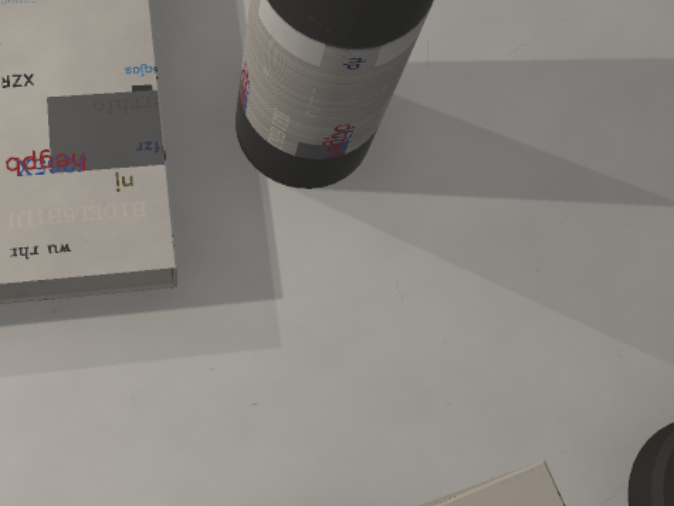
The 3D distance between the book at <17, 114> and the point at <409, 393> comes to 24.1 cm.
The book at <17, 114> appears at a camera distance of 50.0 cm.
The straight-line distance between the point at <449, 391> and the point at <369, 9> is 22.1 cm.
The point at <369, 9> appears at a camera distance of 38.0 cm.
A string stretched from the point at <46, 248> to the point at <190, 378> would measure 9.6 cm.
From where the picture was taken, the point at <449, 391> is about 52.4 cm away.
Of the point at <477, 371> and the point at <372, 90>, the camera is closer to the point at <372, 90>.
The range from the camera to the point at <190, 378> is 50.6 cm.
